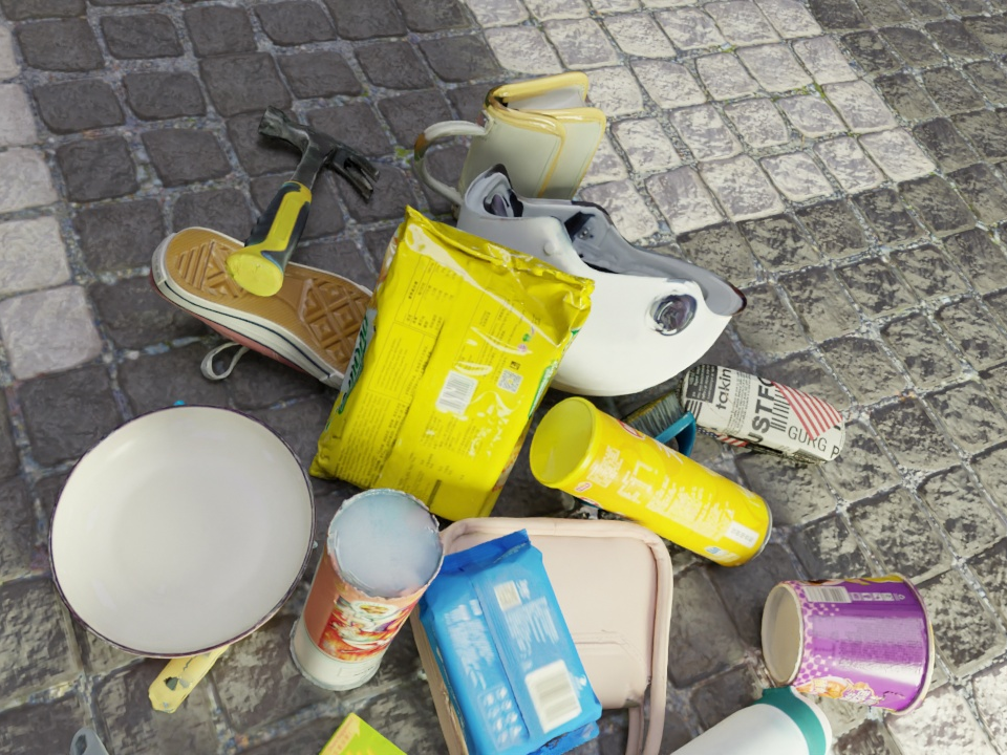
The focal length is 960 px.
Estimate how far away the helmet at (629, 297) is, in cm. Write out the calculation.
Edge pixels: (463, 193), (717, 341)
Physical size parallel to the image plane: about 25.7 cm
Apparent size = sqrt((717 - 463)^2 + (341 - 193)^2) = 294 px
Distance from the camera = focal length * physical size / apparent size = 960 * 25.7 / 294 = 83.9 cm
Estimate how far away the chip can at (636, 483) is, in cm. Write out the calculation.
Edge pixels: (536, 428), (766, 542)
Physical size parallel to the image plane: about 20.6 cm
Apparent size = sqrt((766 - 536)^2 + (542 - 428)^2) = 257 px
Distance from the camera = focal length * physical size / apparent size = 960 * 20.6 / 257 = 76.9 cm
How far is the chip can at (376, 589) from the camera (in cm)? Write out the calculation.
Edge pixels: (411, 495), (316, 685)
Physical size parallel to the image plane: about 14.2 cm
Apparent size = sqrt((411 - 316)^2 + (685 - 495)^2) = 212 px
Distance from the camera = focal length * physical size / apparent size = 960 * 14.2 / 212 = 64.3 cm
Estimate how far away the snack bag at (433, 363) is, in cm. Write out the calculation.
Edge pixels: (465, 231), (360, 489)
Physical size parallel to the image plane: about 21.4 cm
Apparent size = sqrt((465 - 360)^2 + (489 - 231)^2) = 279 px
Distance from the camera = focal length * physical size / apparent size = 960 * 21.4 / 279 = 73.6 cm
